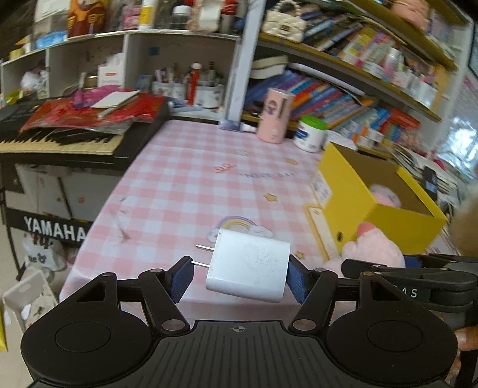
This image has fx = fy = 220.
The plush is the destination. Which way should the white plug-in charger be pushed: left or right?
Right
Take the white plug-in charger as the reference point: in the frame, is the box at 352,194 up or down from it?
Up
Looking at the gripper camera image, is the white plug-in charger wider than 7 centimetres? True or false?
False
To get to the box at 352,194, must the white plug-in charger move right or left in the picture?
Right
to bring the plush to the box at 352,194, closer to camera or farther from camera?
Farther
